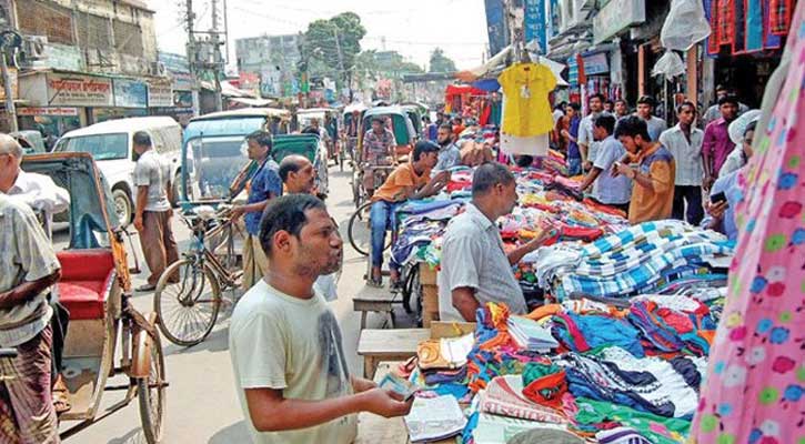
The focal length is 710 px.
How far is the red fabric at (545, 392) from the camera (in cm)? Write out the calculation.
Opposite edges: (522, 390), (567, 390)
True size ≈ 19.0 cm
Size in pixels = 567 − 522 = 45 px
Distance from the camera = focal length × true size / size in pixels = 710 × 19.0 / 45 = 299.8 cm
